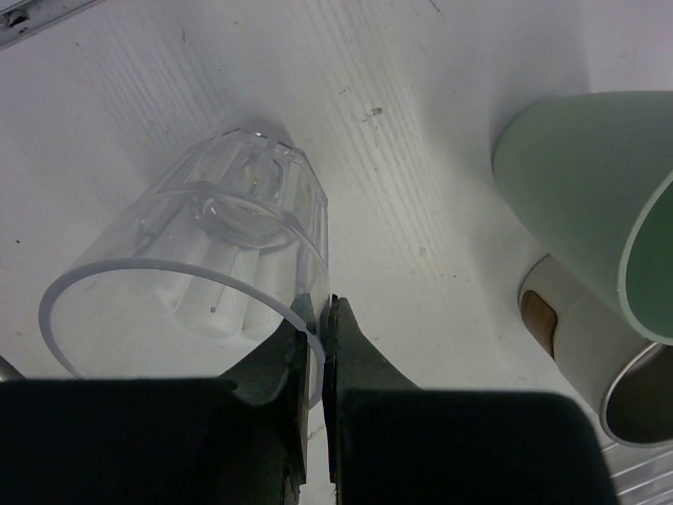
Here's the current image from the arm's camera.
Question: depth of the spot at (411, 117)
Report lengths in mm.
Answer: 190mm

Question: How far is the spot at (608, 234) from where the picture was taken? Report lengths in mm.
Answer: 117mm

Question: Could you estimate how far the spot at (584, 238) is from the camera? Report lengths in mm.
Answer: 128mm

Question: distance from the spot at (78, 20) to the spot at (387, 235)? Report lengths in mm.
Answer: 160mm

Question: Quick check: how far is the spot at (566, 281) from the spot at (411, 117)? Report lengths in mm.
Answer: 117mm

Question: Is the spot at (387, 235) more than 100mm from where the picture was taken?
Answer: yes

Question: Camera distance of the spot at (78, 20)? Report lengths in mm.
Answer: 156mm

